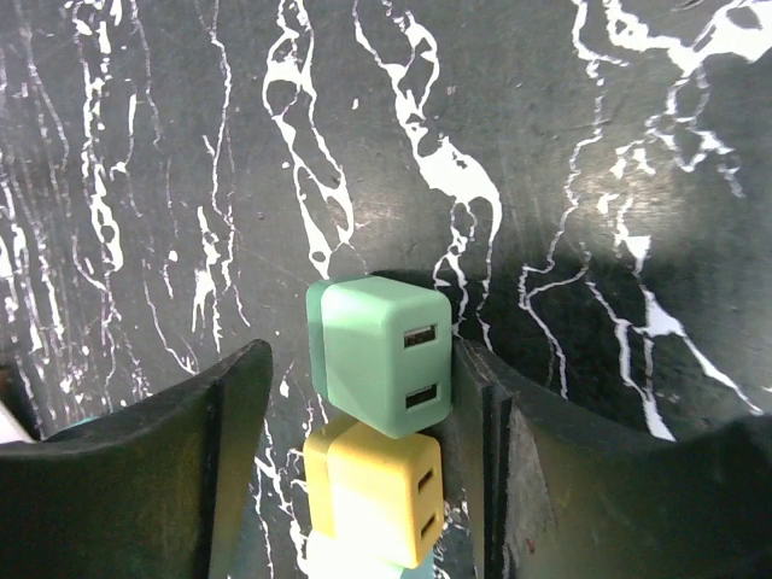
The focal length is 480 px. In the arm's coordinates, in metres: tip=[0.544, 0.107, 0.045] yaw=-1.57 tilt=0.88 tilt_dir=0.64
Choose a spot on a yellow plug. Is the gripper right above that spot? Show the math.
Yellow plug: pixel (384, 479)
Spot straight below the gripper: (361, 347)
Offset right in the image ≈ 0.009 m
Offset up in the image ≈ -0.043 m
Image right, in the arm's axes = (cos(yaw), sin(yaw)) = (cos(-1.57), sin(-1.57)) = (0.001, -1.000)
Image up, in the arm's axes = (-sin(yaw), cos(yaw)) = (1.000, 0.001)
Move = offset right · image right + offset up · image up = 0.009 · (0.001, -1.000) + (-0.043) · (1.000, 0.001) = (-0.043, -0.009) m
Goal = tip + move = (0.544, 0.107) + (-0.043, -0.009) = (0.501, 0.098) m
Distance to move = √((-0.043)² + (-0.009)²) = 0.044 m
Lined up (within 0.02 m)? 0.044 ≥ 0.02, so no
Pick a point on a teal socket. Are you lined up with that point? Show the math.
Teal socket: pixel (379, 331)
Spot straight below the gripper: (361, 347)
Offset right in the image ≈ 0.015 m
Offset up in the image ≈ 0.011 m
Image right, in the arm's axes = (cos(yaw), sin(yaw)) = (cos(-1.57), sin(-1.57)) = (0.001, -1.000)
Image up, in the arm's axes = (-sin(yaw), cos(yaw)) = (1.000, 0.001)
Move = offset right · image right + offset up · image up = 0.015 · (0.001, -1.000) + 0.011 · (1.000, 0.001) = (0.011, -0.015) m
Goal = tip + move = (0.544, 0.107) + (0.011, -0.015) = (0.555, 0.092) m
Distance to move = √(0.011² + (-0.015)²) = 0.019 m
Lined up (within 0.02 m)? 0.019 < 0.02, so yes
